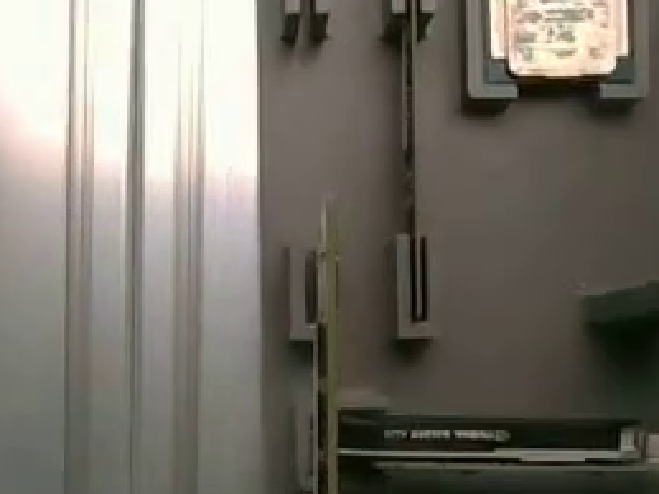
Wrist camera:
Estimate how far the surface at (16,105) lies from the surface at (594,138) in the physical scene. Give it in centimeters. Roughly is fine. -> 21
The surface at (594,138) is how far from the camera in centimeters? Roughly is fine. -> 38
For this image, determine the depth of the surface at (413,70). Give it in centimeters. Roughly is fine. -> 37
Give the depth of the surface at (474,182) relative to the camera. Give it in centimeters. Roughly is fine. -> 37
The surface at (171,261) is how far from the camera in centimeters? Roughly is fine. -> 37
